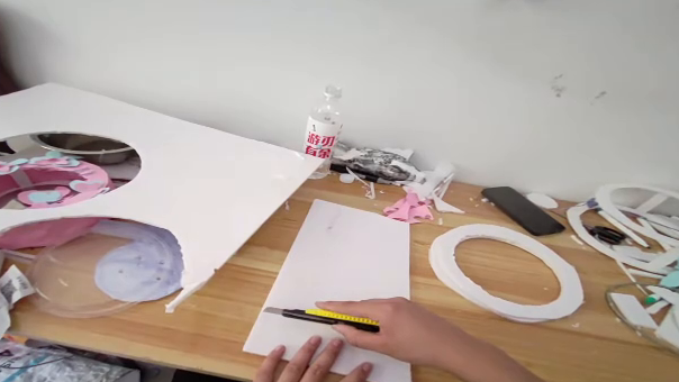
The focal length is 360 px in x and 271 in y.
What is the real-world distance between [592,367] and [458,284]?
0.619ft

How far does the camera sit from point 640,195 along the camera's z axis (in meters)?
0.773

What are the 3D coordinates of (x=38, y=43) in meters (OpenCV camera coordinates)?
(-0.618, -0.400, 0.729)

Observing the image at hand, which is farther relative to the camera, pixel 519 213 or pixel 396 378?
pixel 519 213

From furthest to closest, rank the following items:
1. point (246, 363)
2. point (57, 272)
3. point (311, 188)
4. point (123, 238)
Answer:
point (311, 188) → point (123, 238) → point (57, 272) → point (246, 363)

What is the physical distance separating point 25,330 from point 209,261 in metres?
0.217

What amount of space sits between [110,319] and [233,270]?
0.522ft

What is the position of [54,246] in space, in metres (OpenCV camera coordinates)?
(-0.376, 0.096, 0.429)

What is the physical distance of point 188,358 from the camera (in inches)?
13.25

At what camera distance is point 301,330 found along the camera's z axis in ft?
1.254

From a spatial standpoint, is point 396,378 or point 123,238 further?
point 123,238

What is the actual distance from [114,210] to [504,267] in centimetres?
56.8

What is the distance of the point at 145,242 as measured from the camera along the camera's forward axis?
0.457 metres

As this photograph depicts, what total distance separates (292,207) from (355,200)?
120 millimetres

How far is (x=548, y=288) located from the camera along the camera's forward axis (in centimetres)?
53.8

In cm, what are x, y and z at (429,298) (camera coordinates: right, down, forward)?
(12.0, 19.2, 47.4)

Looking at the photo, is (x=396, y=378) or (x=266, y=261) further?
(x=266, y=261)

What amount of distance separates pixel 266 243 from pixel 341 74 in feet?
1.280

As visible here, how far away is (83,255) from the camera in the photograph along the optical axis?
0.423m

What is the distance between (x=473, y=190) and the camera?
2.526ft

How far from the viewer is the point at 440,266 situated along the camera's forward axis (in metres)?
0.534

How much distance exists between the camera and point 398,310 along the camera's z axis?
338 mm

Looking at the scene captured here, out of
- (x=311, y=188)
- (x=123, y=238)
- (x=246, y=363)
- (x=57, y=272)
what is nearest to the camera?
(x=246, y=363)
